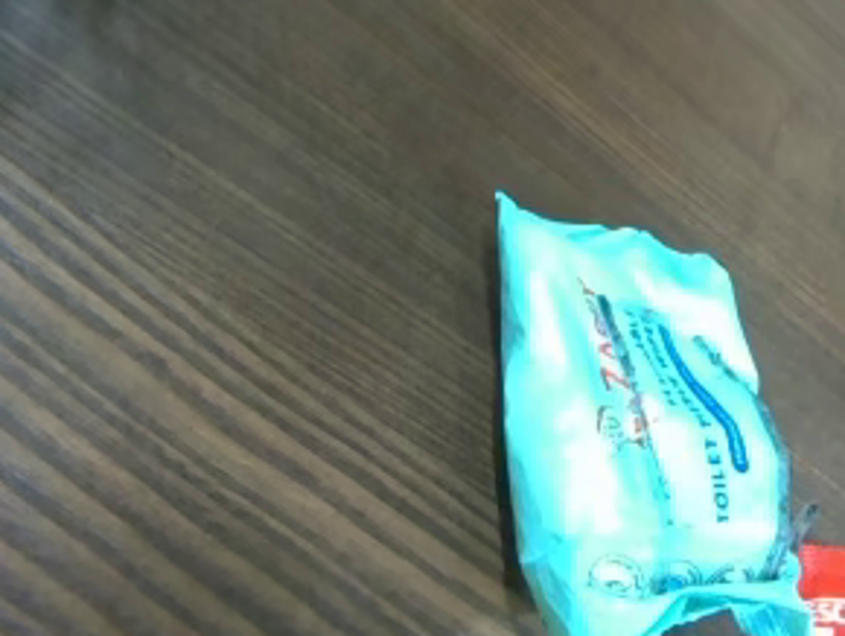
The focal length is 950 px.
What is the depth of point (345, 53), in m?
0.26
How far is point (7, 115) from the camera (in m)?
0.20
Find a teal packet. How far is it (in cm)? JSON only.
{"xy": [648, 456], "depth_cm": 20.8}
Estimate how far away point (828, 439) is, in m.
0.30
